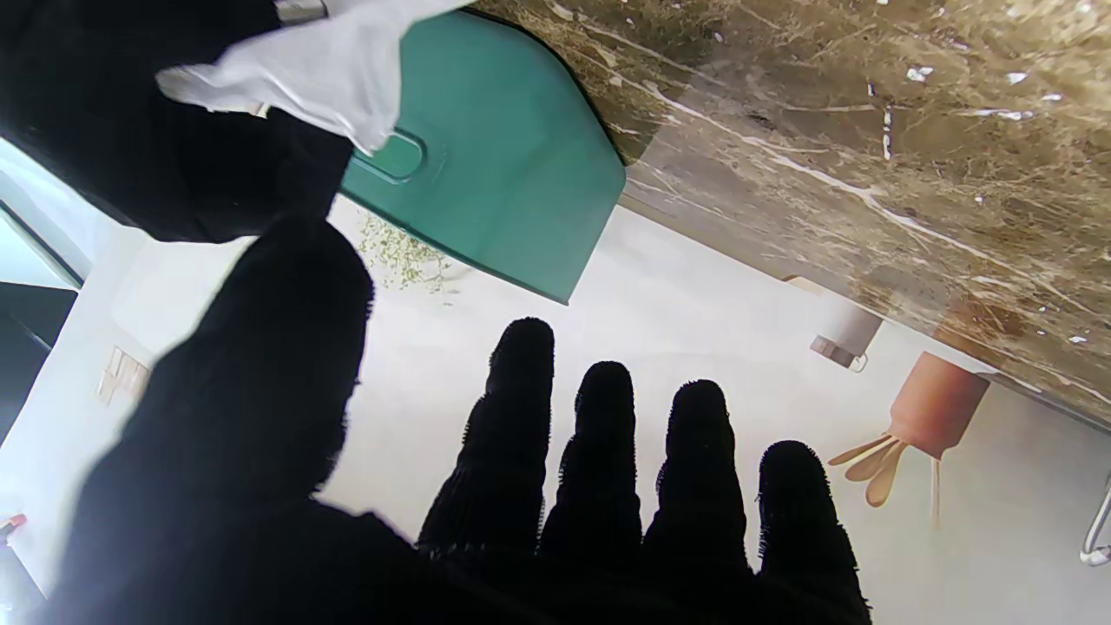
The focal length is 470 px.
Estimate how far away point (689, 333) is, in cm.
61.4
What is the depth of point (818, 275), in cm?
46.3
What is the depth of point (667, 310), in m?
0.629
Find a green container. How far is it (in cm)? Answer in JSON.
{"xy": [496, 172], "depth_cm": 30.2}
